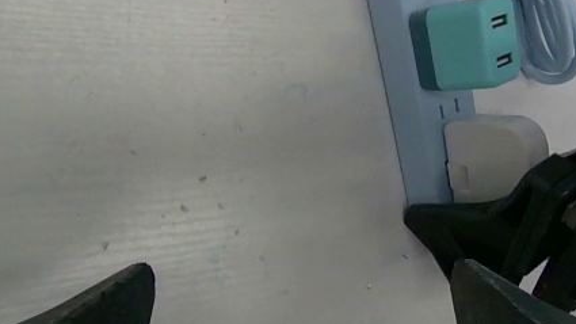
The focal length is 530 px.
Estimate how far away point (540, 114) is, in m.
0.390
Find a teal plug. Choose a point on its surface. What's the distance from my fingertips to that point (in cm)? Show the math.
Where the fingertips would meet: pixel (303, 270), depth: about 14.8 cm
Teal plug: pixel (466, 44), depth: about 24.2 cm
Ahead = object depth - fingertip depth = 24.2 - 14.8 = 9.4 cm
Right of the fingertips: about 7.0 cm
Down from the fingertips: about -8.8 cm
Distance = sqrt(ahead^2 + right^2 + down^2) = sqrt(9.4^2 + 7.0^2 + (-8.8)^2) = 14.7 cm
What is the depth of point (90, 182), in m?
0.211
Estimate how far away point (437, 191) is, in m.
0.296
